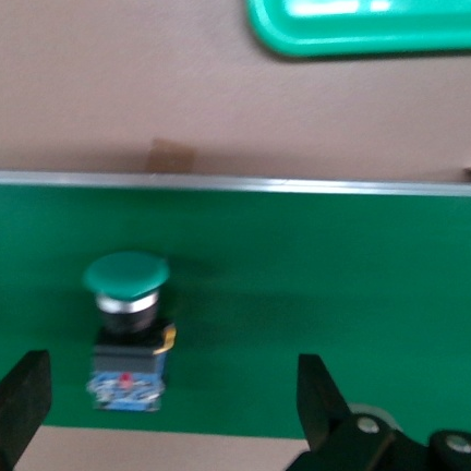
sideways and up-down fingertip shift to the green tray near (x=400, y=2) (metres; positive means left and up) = [-0.126, 0.171]
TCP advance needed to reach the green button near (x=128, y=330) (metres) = 0.041
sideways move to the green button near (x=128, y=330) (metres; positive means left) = 0.026
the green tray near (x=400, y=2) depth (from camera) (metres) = 0.245
